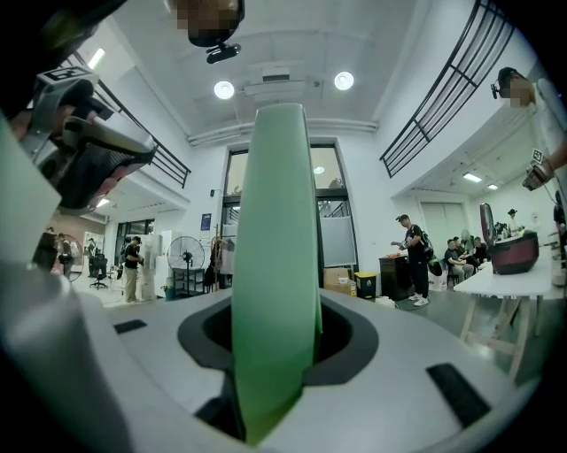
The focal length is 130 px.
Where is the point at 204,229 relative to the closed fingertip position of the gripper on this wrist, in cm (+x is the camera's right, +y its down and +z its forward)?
(-187.5, 9.7, 281.5)

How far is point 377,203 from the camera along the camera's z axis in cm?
281.1

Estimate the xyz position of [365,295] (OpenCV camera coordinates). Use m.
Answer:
(1.589, 1.384, 2.146)

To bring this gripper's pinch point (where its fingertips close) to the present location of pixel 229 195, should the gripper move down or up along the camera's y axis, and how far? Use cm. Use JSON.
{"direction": "up", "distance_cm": 78.2}

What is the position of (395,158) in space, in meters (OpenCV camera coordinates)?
(2.767, -1.589, 2.504)

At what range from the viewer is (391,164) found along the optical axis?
8.898ft

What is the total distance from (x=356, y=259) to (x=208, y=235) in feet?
11.493

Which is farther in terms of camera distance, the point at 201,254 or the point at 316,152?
the point at 316,152

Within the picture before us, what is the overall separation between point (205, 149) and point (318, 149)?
3.481 meters

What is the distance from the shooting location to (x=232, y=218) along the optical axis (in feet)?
10.990

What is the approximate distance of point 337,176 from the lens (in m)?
3.353

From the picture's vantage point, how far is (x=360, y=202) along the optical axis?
286.0 cm

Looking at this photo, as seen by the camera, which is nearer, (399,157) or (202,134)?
(399,157)

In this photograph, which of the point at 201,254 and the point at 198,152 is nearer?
the point at 201,254

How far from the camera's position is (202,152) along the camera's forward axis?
11.516 ft

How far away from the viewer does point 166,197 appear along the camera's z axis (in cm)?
251.4

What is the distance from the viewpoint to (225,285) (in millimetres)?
2884

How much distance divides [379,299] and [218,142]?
553.7cm

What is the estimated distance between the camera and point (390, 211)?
2740mm

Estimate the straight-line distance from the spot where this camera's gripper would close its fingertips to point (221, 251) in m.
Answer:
2.763

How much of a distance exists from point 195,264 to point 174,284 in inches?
29.88

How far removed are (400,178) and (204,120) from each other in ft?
19.455

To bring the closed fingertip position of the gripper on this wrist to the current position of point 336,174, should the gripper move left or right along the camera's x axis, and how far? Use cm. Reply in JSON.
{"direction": "right", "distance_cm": 145.7}

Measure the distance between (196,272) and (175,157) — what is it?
10.127ft

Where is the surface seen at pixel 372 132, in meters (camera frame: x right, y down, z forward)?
(2.736, -2.788, 3.143)
